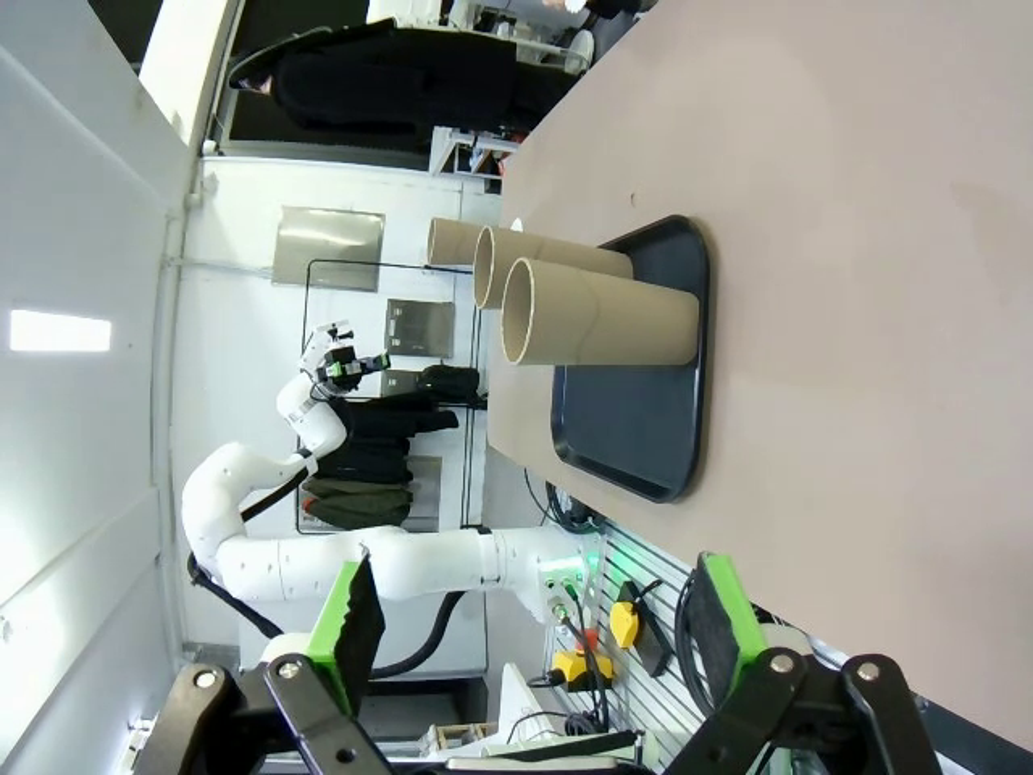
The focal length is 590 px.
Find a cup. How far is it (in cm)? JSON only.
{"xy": [568, 315], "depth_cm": 43.2}
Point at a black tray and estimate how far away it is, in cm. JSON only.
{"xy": [625, 420], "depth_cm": 61.5}
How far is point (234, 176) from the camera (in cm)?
387.5
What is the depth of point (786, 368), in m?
0.38
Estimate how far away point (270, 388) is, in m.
4.01
